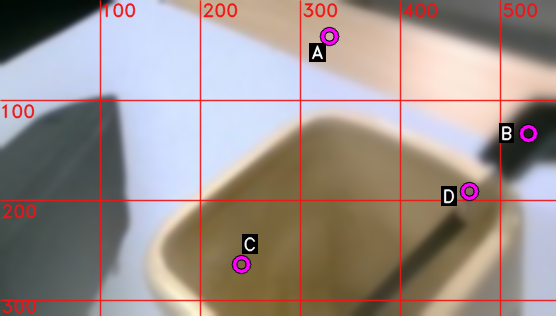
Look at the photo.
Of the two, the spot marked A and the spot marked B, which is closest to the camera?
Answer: spot marked B
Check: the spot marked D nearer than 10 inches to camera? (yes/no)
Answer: yes
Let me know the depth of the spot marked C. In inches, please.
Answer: 8.4
